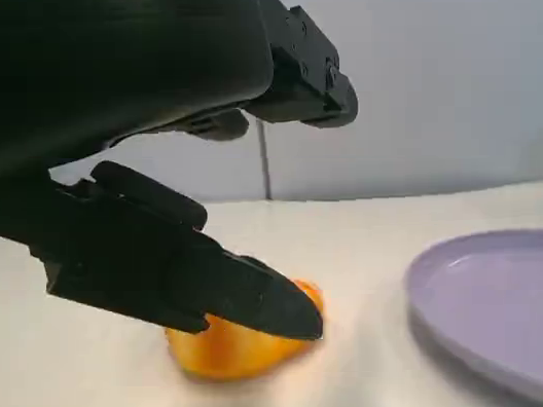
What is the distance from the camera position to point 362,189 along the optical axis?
574 millimetres

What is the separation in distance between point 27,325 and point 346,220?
0.338m

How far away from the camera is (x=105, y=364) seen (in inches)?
10.79

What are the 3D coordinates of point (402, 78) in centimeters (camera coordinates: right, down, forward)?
(16.9, -16.2, 51.6)

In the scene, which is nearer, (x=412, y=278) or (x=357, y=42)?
(x=412, y=278)

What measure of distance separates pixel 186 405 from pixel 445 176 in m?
0.457

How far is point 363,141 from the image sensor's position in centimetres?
55.0

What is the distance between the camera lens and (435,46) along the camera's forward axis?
1.636ft

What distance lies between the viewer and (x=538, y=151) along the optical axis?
53.6 centimetres

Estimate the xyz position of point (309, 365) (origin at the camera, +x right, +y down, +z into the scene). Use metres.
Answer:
(0.023, 0.101, 0.254)

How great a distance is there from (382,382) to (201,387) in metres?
0.107

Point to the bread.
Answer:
(239,346)

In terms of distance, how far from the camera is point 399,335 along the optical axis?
0.272 m

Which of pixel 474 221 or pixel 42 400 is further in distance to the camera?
pixel 474 221

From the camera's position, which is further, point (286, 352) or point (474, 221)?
point (474, 221)

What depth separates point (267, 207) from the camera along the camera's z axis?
564 millimetres

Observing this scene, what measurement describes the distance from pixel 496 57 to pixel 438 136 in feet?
0.389

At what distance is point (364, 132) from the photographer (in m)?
0.545
